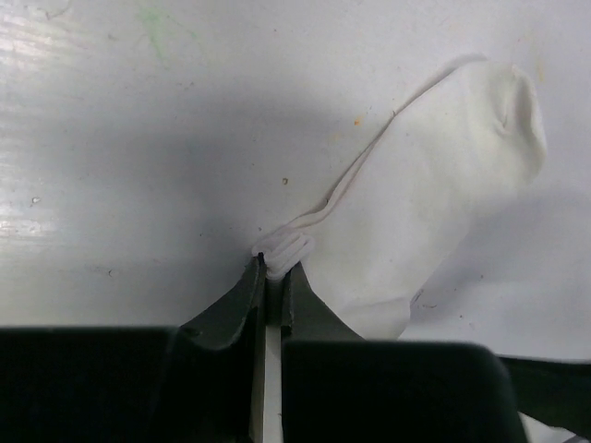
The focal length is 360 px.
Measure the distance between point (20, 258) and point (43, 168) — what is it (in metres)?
0.031

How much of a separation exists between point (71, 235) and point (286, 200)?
8.2 centimetres

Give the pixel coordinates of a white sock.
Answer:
[434, 203]

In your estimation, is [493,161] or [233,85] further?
[493,161]

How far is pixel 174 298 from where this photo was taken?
14.5 cm

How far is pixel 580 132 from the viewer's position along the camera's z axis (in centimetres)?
26.4

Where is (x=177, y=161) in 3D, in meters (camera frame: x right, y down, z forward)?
(-0.042, -0.022, 0.131)

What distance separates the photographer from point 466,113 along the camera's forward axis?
0.193 meters

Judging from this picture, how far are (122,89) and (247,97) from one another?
43 millimetres

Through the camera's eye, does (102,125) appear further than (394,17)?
No

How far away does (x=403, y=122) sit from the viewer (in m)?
0.174

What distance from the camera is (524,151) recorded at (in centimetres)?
21.6

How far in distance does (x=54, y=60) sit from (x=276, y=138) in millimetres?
77

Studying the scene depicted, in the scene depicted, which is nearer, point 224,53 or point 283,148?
point 224,53

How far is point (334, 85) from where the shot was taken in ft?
0.503

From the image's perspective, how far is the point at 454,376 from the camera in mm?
32

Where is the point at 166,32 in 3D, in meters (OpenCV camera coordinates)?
(-0.042, -0.062, 0.117)

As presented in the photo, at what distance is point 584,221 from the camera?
1.016ft
